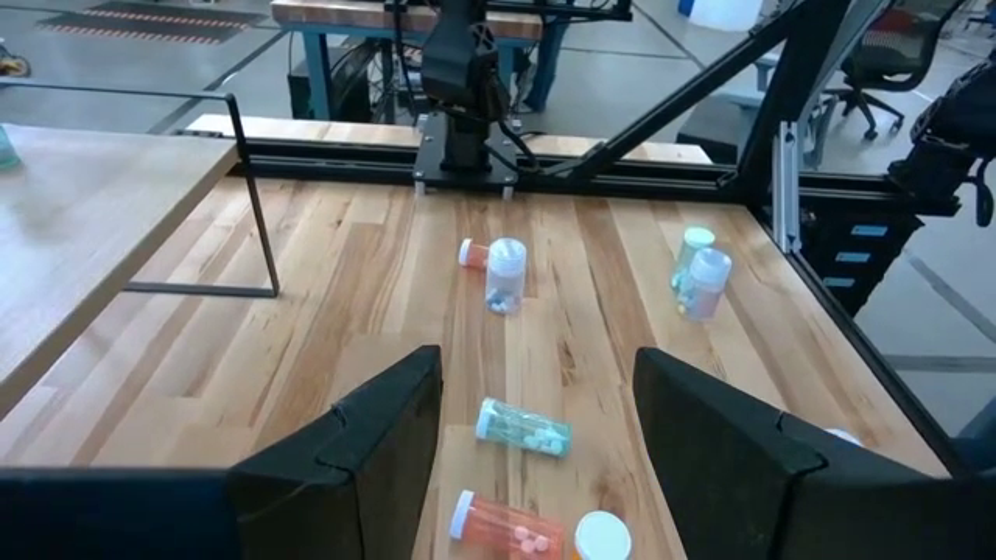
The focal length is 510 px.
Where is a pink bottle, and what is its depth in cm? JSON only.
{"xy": [500, 528], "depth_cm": 30.2}
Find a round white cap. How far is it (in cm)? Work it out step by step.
Pixel: (596, 534)
Opposite edges: (575, 535), (629, 535)
Span in the image = 629 - 575 = 54 px
Physical span ~ 3.3 cm
Distance from the camera = focal length * physical span / span in the image = 510 * 3.3 / 54 = 31.2 cm
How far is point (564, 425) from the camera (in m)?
0.344
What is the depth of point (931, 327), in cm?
174.9
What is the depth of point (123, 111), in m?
2.399
